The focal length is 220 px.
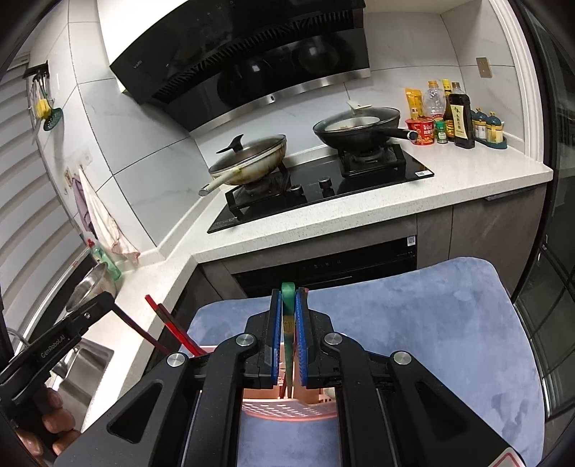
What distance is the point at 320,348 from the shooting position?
0.244 feet

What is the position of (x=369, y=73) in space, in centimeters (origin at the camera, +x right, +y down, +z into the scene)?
(34.0, -71.1, 69.4)

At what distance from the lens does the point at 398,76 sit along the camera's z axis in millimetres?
713

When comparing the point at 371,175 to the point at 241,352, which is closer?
the point at 241,352

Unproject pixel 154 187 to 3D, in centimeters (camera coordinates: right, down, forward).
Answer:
(-50.6, -20.5, 71.3)

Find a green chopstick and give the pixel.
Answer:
(287, 316)

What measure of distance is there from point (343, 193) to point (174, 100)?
0.807 meters

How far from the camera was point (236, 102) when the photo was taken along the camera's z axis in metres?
0.810

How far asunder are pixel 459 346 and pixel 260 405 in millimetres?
293

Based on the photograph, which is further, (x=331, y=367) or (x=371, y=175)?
(x=371, y=175)

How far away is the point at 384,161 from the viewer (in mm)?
670

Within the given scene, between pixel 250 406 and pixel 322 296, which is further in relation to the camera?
pixel 322 296

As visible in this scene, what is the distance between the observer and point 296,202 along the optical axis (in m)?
0.672

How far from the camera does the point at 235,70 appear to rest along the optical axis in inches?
26.37

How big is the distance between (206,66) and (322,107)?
537mm

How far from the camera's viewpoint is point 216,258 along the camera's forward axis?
65.7cm

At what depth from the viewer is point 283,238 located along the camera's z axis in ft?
1.929

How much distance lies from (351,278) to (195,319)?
0.466 meters
